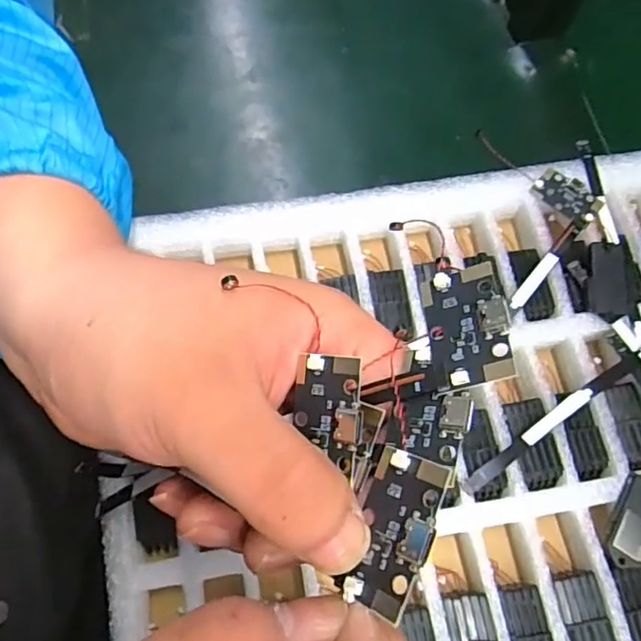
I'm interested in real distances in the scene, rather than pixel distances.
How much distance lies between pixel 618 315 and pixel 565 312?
25mm

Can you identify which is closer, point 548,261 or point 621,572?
point 621,572

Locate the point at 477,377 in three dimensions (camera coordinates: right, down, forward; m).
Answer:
(0.040, 0.014, 0.147)

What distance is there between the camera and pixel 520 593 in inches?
9.94

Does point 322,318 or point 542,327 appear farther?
point 542,327

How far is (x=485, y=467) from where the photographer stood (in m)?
0.263

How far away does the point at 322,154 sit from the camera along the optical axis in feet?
1.425

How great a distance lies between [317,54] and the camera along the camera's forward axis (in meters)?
0.454

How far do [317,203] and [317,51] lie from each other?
0.681 ft

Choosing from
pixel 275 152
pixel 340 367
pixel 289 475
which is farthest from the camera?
pixel 275 152

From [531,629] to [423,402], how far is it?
0.514ft

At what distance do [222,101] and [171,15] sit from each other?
0.370 ft

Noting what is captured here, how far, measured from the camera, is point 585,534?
0.256 meters

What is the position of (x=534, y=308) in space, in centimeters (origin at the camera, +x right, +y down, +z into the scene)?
(10.8, -0.6, 29.4)

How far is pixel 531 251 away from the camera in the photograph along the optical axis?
12.17 inches

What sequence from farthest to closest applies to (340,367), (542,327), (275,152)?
1. (275,152)
2. (542,327)
3. (340,367)

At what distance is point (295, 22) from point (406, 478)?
1.400ft

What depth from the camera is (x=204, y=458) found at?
0.437 feet

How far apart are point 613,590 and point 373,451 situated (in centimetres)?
16.8

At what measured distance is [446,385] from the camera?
14.8 centimetres

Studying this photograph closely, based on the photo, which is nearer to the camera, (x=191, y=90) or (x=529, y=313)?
(x=529, y=313)

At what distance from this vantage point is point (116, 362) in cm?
14.4

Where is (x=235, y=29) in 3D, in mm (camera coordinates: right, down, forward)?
(-66, -226, 454)
